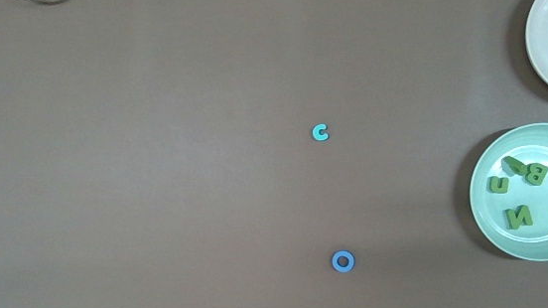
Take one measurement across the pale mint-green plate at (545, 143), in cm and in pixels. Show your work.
Real size ≈ 19.3 cm
Edges: (523, 126), (523, 258)
Size in the image = 258 - 126 = 132 px
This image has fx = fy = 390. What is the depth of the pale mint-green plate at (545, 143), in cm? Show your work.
Depth = focal length * real size / size in the image = 390 * 19.3 / 132 = 57.0 cm
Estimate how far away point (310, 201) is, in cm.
60.2
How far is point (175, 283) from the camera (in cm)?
62.3
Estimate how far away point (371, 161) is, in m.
0.592
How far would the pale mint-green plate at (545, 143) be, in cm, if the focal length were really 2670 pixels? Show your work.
Depth = focal length * real size / size in the image = 2670 * 19.3 / 132 = 390.4 cm
